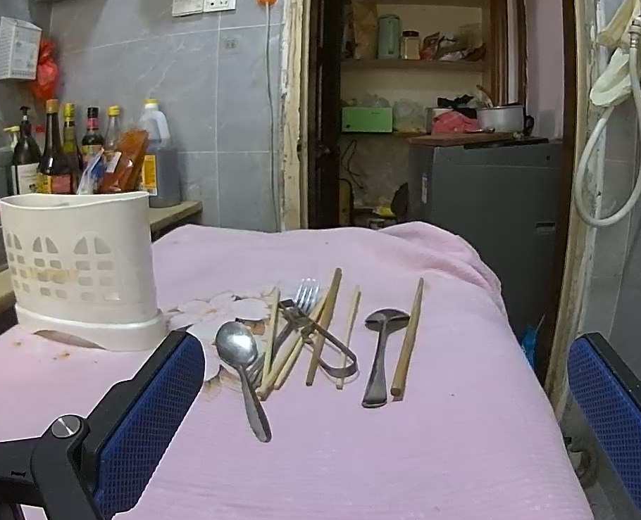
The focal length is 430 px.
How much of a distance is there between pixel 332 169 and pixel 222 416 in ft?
5.38

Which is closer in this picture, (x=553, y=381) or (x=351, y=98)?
(x=553, y=381)

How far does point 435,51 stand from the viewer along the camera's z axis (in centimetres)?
200.0

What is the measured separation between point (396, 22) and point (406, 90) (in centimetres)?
37.8

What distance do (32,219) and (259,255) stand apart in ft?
1.05

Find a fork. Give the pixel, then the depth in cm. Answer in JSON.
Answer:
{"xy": [302, 306], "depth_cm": 44.7}

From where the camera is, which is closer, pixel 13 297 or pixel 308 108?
pixel 13 297

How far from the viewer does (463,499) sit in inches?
7.53

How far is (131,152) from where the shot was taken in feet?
2.97

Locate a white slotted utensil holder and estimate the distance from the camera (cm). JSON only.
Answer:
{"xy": [80, 267], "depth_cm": 33.2}

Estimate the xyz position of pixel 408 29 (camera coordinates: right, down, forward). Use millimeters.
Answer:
(443, -1210, 2019)

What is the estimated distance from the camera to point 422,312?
412 millimetres

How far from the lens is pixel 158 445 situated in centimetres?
8.8

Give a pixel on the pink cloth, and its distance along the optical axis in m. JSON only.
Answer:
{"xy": [358, 499], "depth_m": 0.201}

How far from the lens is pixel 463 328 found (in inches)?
14.57

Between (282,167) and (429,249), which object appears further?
(282,167)

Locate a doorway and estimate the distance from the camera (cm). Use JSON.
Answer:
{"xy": [429, 56], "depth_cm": 200.0}

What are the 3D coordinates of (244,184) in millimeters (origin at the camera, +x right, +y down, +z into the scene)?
(-181, -176, 1007)

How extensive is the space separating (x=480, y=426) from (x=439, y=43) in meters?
2.20

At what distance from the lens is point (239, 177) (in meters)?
1.00

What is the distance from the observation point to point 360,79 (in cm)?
212.3
